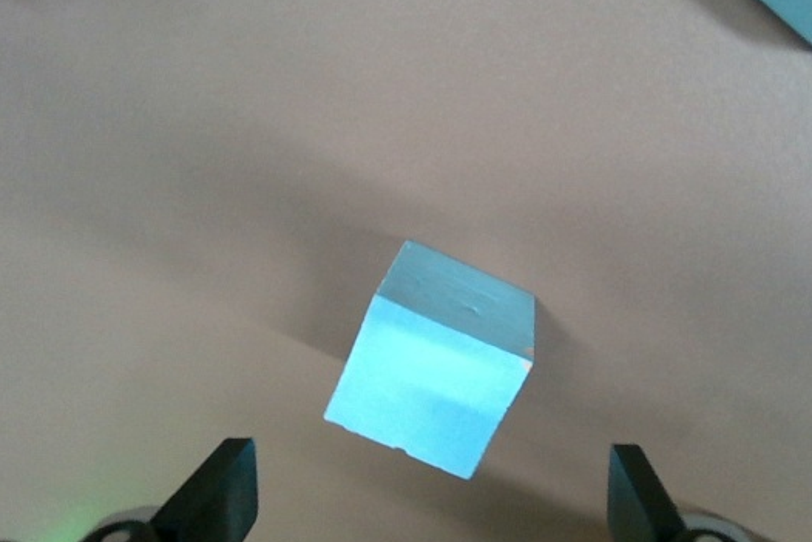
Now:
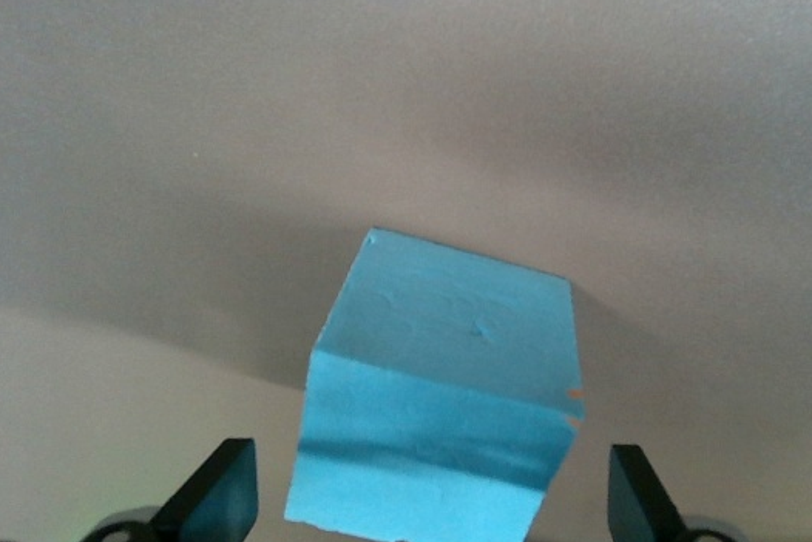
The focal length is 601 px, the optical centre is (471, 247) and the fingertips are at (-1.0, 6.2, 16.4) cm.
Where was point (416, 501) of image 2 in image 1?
[415, 415]
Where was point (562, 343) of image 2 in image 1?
[525, 325]
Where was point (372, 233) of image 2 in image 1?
[408, 243]
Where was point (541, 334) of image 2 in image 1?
[512, 318]
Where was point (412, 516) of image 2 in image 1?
[411, 427]
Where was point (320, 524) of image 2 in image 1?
[347, 426]
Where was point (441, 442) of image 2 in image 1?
[439, 372]
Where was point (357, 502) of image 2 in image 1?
[377, 411]
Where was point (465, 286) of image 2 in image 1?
[466, 284]
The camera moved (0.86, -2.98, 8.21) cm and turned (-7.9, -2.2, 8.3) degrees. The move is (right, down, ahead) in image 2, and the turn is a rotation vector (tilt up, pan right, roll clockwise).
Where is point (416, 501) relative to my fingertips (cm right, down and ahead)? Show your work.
In image 1: (415, 415)
Lens distortion: small
With the camera's turn undone = (415, 415) rotated by (7.9, 2.2, -8.3) degrees = (458, 333)
Shift in y = 333 − 501 = -168 px
Pixels from centre = 333 − 247 = 86 px
Depth = (focal length × move down − pixels from centre × move ahead) ÷ shift = (601 × (-2.98) − 86 × 8.21) ÷ (-168) = (-1790.98 − 706.06) ÷ (-168) = -2497.04 ÷ (-168) = 14.9 cm
Right of the camera = (x − centre x) × depth ÷ focal length = (416 − 471) × 14.9 ÷ 601 = -1.4 cm
Down from the camera = (y − centre y) × depth ÷ focal length = (501 − 247) × 14.9 ÷ 601 = 6.3 cm
From the fingertips = (right, down, depth) − fingertips = (-1.4, 6.3, 14.9) − (-1.0, 6.2, 16.4) = (-0.4, 0.1, -1.5) cm
Would the fingertips close on that exact spot? yes
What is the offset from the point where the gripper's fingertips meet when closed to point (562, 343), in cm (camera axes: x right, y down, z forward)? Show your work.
In image 1: (525, 325)
Lens distortion: small
With the camera's turn undone = (525, 325) rotated by (7.9, 2.2, -8.3) degrees = (553, 232)
Shift in y = 232 − 343 = -111 px
Pixels from centre = 232 − 247 = -15 px
Depth = (focal length × move down − pixels from centre × move ahead) ÷ shift = (601 × (-2.98) − (-15) × 8.21) ÷ (-111) = (-1790.98 − (-123.15)) ÷ (-111) = -1667.83 ÷ (-111) = 15.0 cm
Right of the camera = (x − centre x) × depth ÷ focal length = (562 − 471) × 15.0 ÷ 601 = 2.3 cm
Down from the camera = (y − centre y) × depth ÷ focal length = (343 − 247) × 15.0 ÷ 601 = 2.4 cm
From the fingertips = (right, down, depth) − fingertips = (2.3, 2.4, 15.0) − (-1.0, 6.2, 16.4) = (3.3, -3.8, -1.4) cm
Would the fingertips close on that exact spot? no
